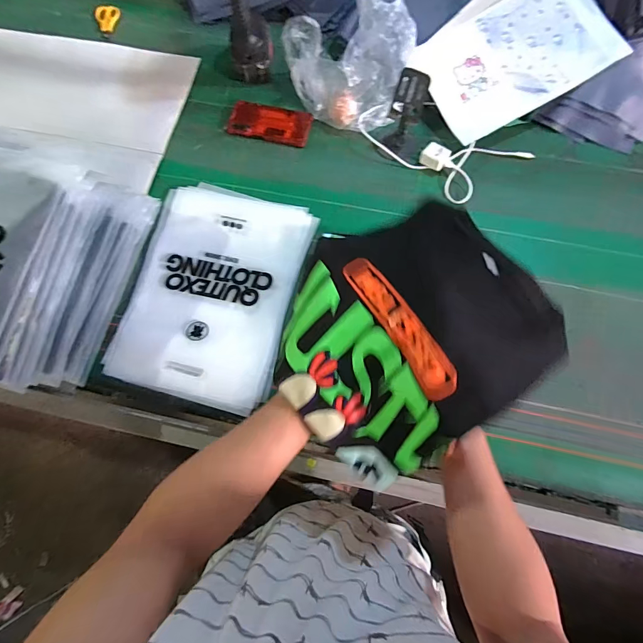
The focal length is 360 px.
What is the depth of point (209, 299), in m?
0.626
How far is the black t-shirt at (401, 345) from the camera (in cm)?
35.1
